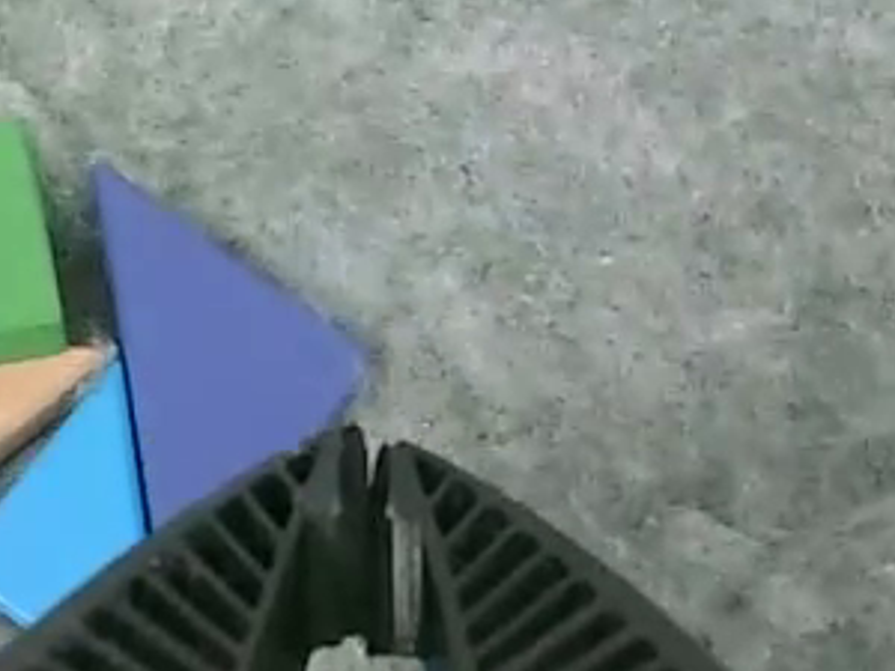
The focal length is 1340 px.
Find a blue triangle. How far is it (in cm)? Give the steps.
Pixel: (240, 371)
Endpoints: (122, 346), (317, 314)
Size in the image = √((317 − 122)² + (346 − 314)²) = 198 px
True size ≈ 2.7 cm
Distance = focal length × true size / size in the image = 1340 × 2.7 / 198 = 18.3 cm
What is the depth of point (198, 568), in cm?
11.1
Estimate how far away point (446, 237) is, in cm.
20.4
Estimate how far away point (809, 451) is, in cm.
20.4
